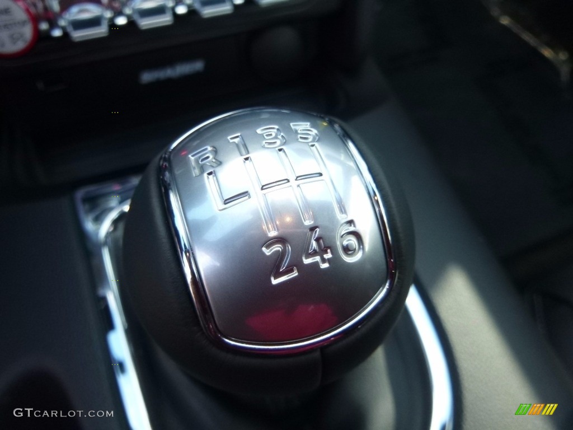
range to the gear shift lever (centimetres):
14.4
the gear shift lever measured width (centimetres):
5.2
